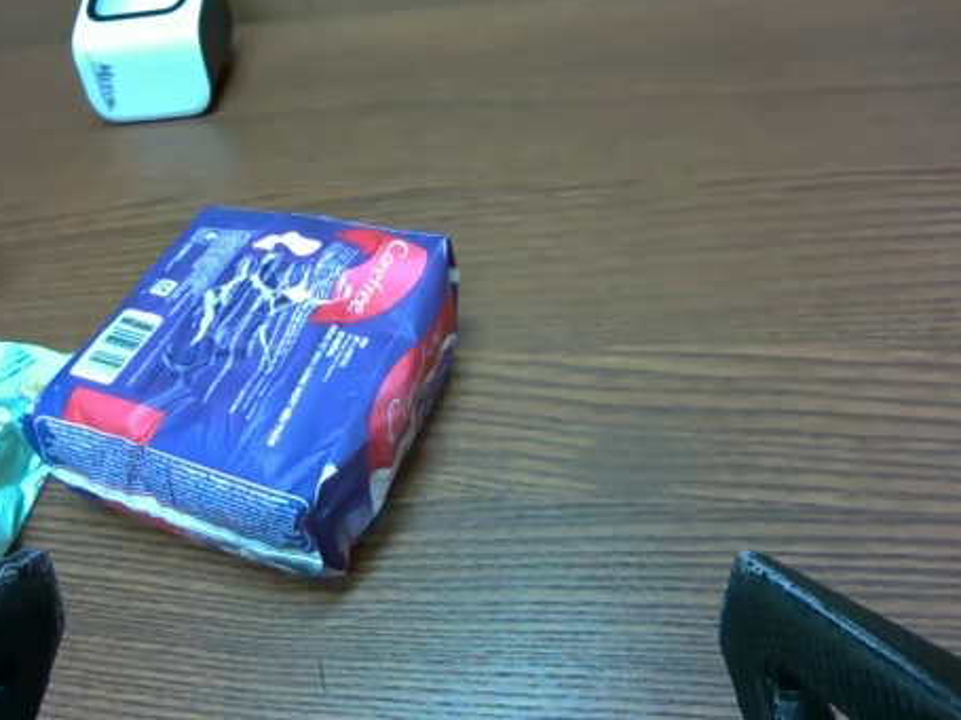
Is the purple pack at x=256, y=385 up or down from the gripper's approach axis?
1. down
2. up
1. down

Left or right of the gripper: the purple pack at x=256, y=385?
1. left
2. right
1. left

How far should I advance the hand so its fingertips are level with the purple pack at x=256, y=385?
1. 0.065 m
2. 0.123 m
2. 0.123 m

